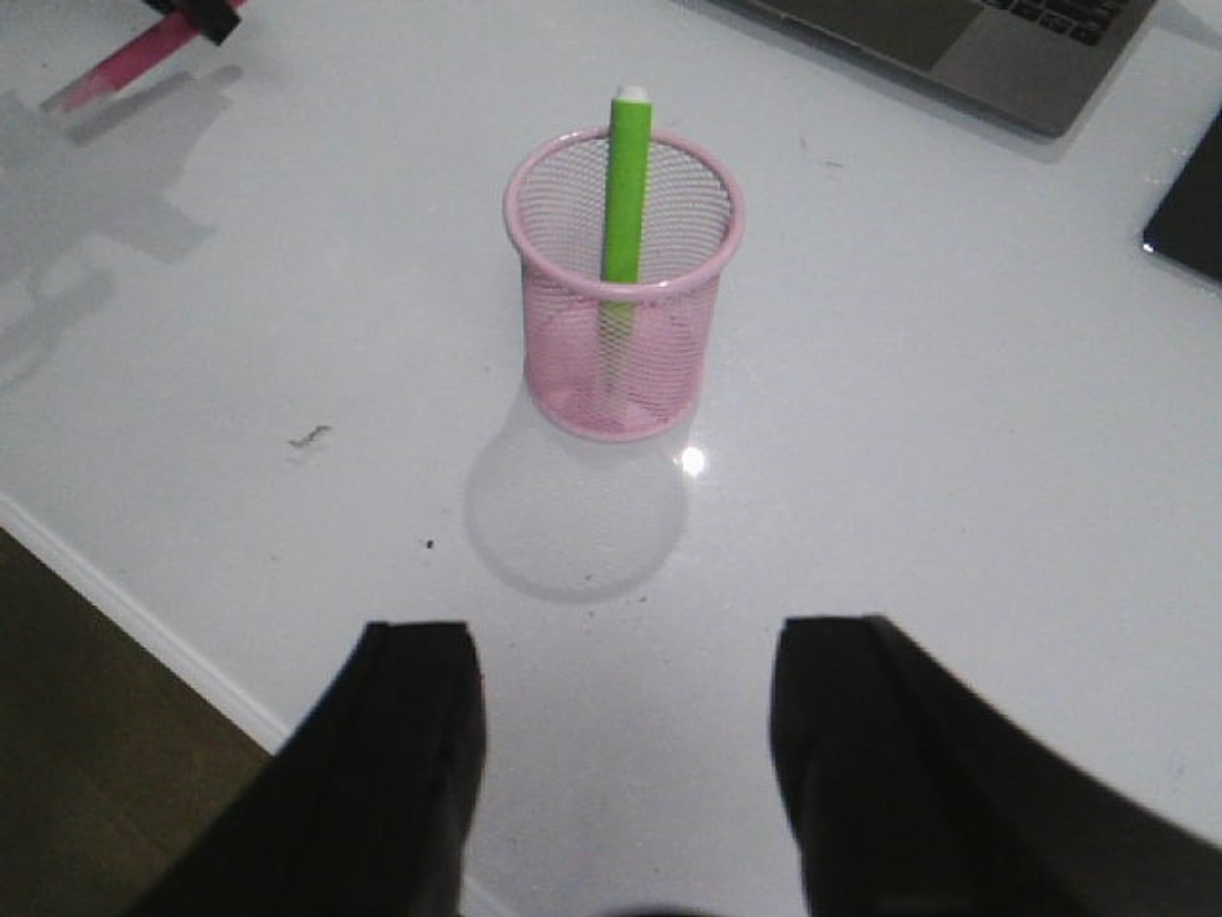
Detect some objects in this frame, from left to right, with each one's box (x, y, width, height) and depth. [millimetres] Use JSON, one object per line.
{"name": "pink mesh pen holder", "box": [504, 128, 239, 313], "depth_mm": 361}
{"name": "green marker", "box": [600, 86, 53, 271], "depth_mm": 344}

